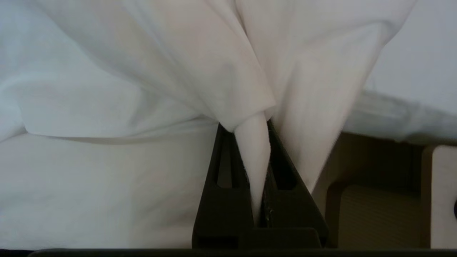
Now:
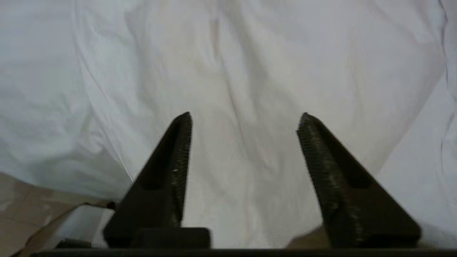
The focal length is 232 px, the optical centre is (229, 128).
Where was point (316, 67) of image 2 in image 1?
out of view
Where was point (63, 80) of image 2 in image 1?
out of view
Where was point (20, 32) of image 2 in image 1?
out of view
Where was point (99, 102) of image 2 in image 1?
out of view
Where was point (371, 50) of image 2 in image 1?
out of view
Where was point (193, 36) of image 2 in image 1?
out of view
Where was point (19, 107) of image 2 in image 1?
out of view
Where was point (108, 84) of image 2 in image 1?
out of view
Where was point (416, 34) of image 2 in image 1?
out of view
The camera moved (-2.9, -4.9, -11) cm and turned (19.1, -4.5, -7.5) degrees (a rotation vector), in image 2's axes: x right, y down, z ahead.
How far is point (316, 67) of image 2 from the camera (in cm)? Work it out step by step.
Same point in image 1: out of view, so can't triangulate
Depth by eye ≈ 39.2 cm
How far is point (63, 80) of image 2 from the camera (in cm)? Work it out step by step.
Same point in image 1: out of view, so can't triangulate
Depth by eye ≈ 42.3 cm
